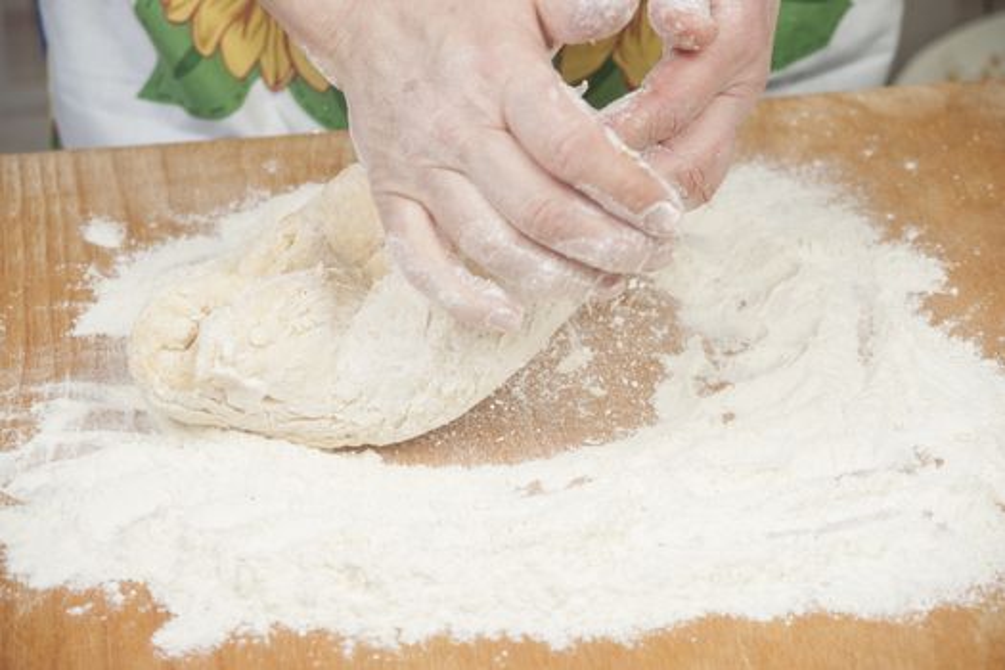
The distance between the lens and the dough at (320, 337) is 32.1 inches.
